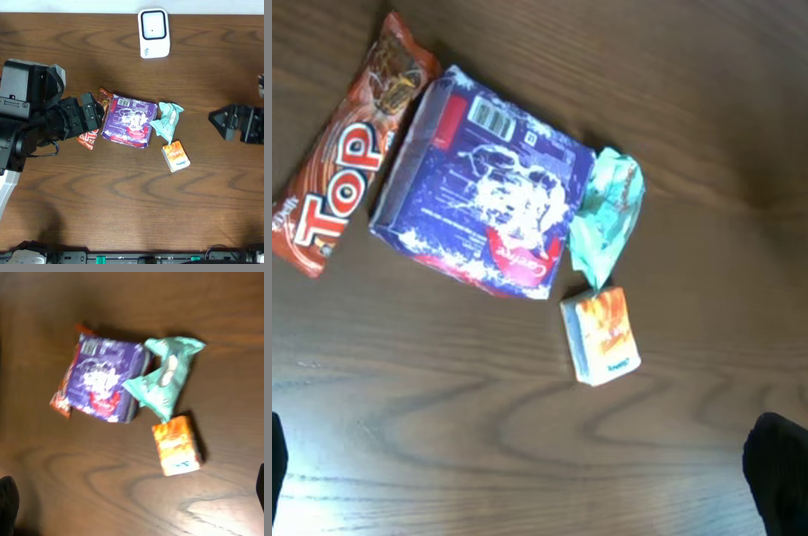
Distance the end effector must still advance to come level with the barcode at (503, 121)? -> 10.3 in
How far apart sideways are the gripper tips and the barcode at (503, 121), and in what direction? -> 0.3 in to the left
